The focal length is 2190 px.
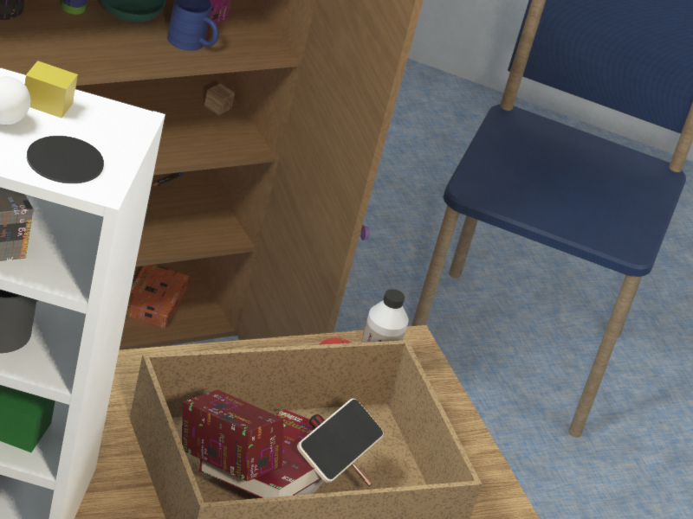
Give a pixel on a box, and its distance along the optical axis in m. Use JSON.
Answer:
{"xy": [232, 434], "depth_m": 2.889}

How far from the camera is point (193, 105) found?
440.0 cm

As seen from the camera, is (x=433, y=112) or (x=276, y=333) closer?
(x=276, y=333)

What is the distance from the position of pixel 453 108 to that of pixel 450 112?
2.3 centimetres

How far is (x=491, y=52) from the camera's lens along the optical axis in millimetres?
5547

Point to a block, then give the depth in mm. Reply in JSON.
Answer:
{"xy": [50, 89], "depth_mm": 2578}

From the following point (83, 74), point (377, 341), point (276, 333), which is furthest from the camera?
point (276, 333)

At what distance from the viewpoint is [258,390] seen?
3129mm

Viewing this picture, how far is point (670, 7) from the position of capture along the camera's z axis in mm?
4417

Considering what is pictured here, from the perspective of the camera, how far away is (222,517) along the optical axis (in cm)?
283.3

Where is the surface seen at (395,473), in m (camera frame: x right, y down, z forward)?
(0.070, 0.305, 3.115)

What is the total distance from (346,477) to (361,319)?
165.2 cm

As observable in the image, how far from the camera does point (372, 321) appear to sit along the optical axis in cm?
323.6

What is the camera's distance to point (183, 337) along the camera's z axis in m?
4.53

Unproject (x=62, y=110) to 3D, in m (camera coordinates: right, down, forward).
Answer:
(-0.335, -0.177, 2.589)

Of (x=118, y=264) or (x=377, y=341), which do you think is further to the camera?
(x=377, y=341)

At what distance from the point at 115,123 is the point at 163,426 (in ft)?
1.68

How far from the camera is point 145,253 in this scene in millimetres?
4355

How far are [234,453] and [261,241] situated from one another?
1.57 meters
